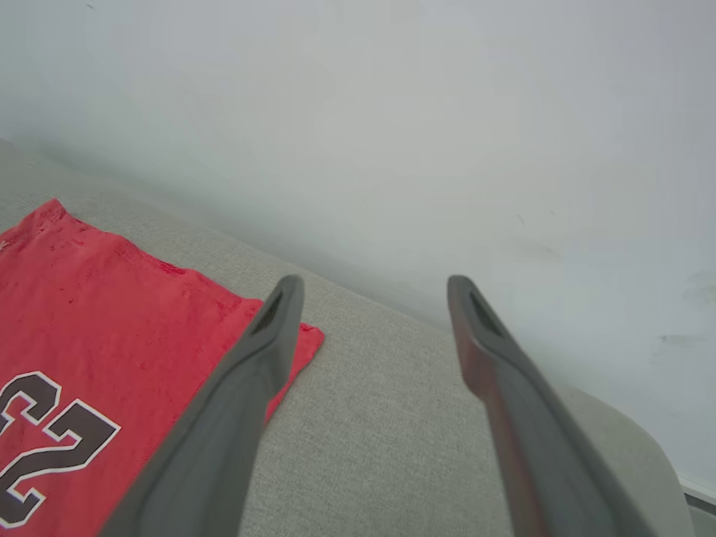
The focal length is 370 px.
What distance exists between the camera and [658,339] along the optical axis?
44.9 cm

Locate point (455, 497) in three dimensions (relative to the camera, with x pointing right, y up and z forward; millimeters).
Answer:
(77, -183, 285)

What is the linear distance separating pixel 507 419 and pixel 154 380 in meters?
0.310

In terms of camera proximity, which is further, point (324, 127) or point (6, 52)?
point (6, 52)

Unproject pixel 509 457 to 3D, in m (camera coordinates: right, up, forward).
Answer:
(0.028, -0.035, 0.066)

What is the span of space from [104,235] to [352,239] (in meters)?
0.303

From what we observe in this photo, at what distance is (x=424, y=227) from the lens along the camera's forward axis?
1.577 feet

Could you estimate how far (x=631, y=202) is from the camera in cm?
36.3

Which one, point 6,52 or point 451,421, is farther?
point 6,52

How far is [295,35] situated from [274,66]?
4.6 centimetres

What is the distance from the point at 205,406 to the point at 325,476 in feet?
0.817

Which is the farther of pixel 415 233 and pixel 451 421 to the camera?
pixel 415 233

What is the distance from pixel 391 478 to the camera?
0.286 metres

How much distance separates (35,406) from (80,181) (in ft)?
1.073

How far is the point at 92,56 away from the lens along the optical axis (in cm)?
51.2

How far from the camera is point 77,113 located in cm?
59.6

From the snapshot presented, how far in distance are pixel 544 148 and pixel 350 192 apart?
0.780ft

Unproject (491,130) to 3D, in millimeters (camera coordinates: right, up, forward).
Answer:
(140, 145, 375)

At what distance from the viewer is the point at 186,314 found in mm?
350

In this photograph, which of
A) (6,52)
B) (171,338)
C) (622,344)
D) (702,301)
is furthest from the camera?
(6,52)

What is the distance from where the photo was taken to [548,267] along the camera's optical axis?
1.462 ft

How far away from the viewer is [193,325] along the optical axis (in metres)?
0.344

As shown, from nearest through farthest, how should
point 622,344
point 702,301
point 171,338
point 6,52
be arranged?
1. point 171,338
2. point 702,301
3. point 622,344
4. point 6,52
